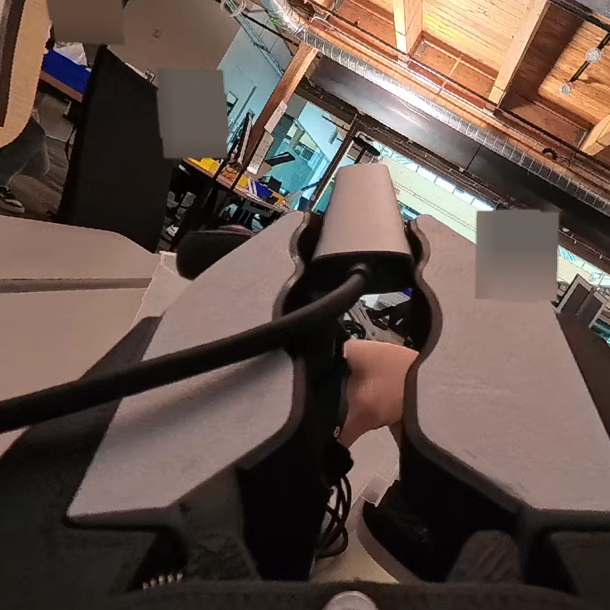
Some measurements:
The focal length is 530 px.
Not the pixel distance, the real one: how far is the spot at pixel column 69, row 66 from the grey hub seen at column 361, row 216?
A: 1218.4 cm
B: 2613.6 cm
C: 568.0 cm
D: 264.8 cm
D: 264.8 cm
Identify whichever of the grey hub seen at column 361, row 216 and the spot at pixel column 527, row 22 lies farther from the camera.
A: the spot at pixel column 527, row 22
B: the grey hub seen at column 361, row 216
A: the spot at pixel column 527, row 22
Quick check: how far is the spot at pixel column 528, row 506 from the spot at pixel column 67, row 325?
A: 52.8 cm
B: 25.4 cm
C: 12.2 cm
A: 52.8 cm
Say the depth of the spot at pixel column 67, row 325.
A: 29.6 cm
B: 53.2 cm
B: 53.2 cm
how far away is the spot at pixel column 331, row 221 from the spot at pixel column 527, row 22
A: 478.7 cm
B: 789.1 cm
A: 478.7 cm
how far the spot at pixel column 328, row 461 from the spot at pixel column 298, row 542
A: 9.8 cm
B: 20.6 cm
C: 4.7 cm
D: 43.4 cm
A: 9.8 cm
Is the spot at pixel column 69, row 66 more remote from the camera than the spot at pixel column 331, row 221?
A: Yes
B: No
A: Yes
